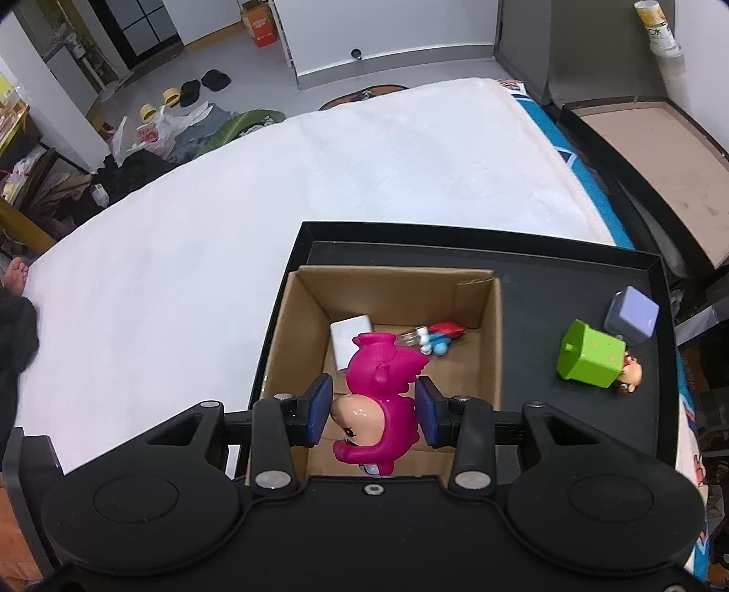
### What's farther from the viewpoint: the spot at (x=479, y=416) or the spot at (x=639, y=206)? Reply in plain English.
Comparing the spot at (x=639, y=206) and the spot at (x=479, y=416), the more distant object is the spot at (x=639, y=206).

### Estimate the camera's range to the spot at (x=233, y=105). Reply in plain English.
The distance between the lens and the spot at (x=233, y=105) is 119.8 centimetres.

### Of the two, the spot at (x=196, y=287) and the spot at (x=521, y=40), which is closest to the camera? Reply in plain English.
In the comparison between the spot at (x=196, y=287) and the spot at (x=521, y=40), the closer to the camera is the spot at (x=196, y=287).

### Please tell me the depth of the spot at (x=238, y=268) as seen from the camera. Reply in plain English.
The camera is separated from the spot at (x=238, y=268) by 35.6 centimetres.

